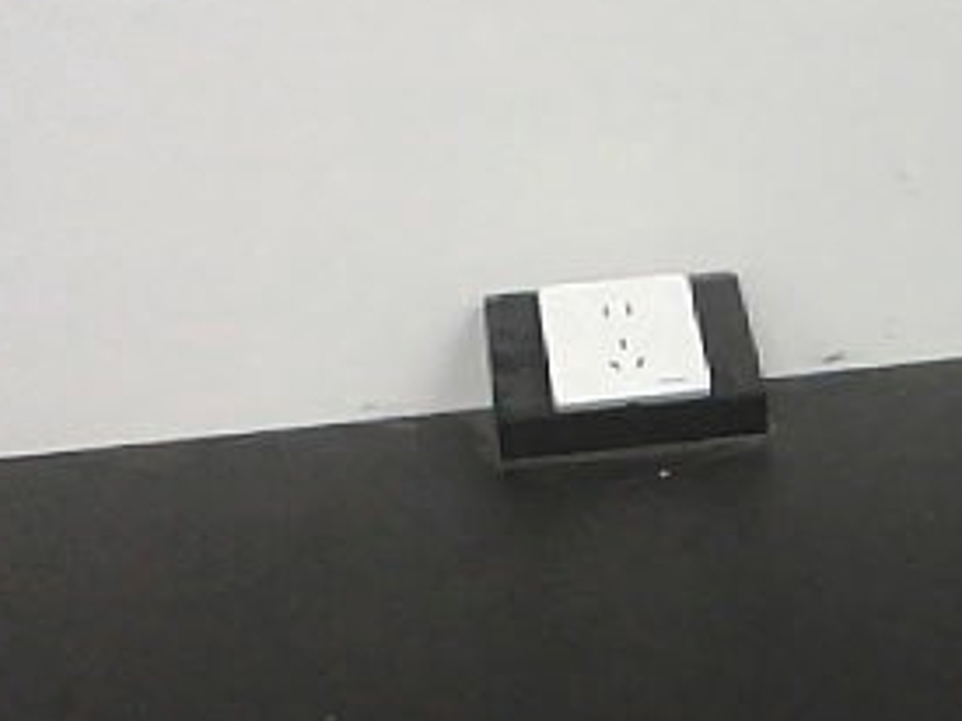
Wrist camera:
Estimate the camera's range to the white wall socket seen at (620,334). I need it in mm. Around 938 mm.
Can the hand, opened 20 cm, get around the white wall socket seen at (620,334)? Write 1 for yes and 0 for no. 1
